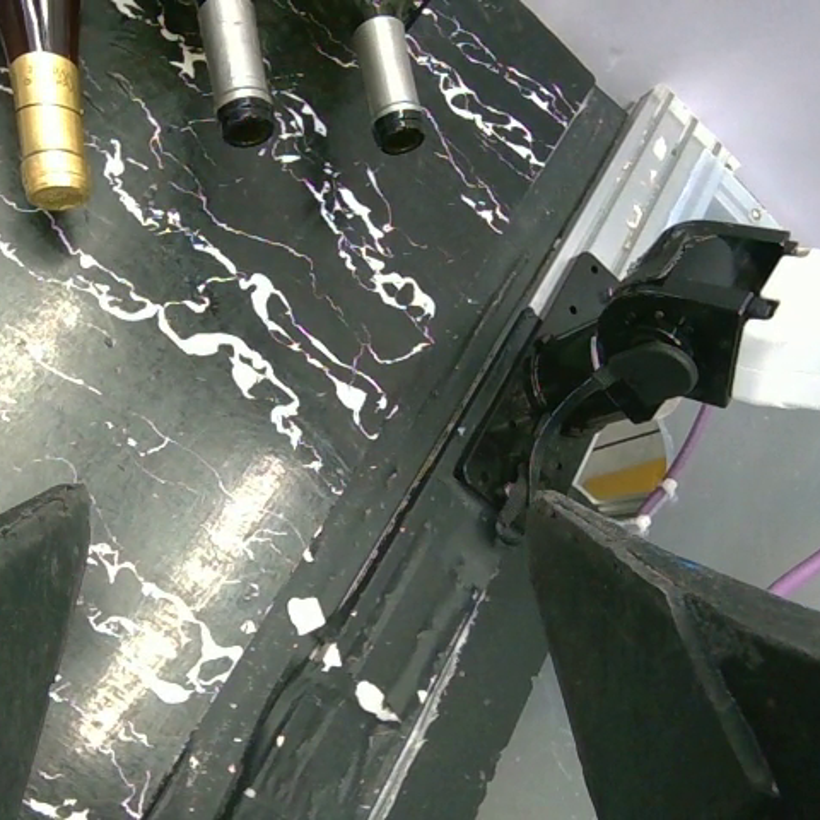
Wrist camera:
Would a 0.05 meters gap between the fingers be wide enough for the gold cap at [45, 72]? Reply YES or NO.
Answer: YES
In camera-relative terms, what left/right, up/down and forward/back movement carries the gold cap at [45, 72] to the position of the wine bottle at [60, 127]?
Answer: right 0.007 meters; down 0.025 meters; back 0.001 meters
